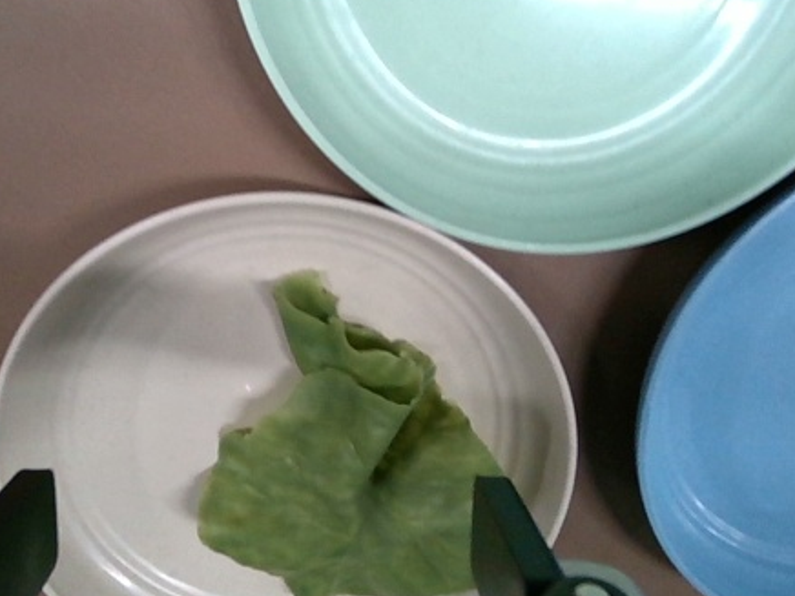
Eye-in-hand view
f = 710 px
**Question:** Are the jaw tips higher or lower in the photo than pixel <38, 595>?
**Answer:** Higher.

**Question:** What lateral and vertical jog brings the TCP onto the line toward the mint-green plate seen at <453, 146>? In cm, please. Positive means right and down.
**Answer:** 5.4, -8.7

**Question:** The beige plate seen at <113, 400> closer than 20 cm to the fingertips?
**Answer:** Yes.

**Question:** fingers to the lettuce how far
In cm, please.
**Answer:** 8.1

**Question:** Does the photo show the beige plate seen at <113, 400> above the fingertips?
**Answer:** Yes.

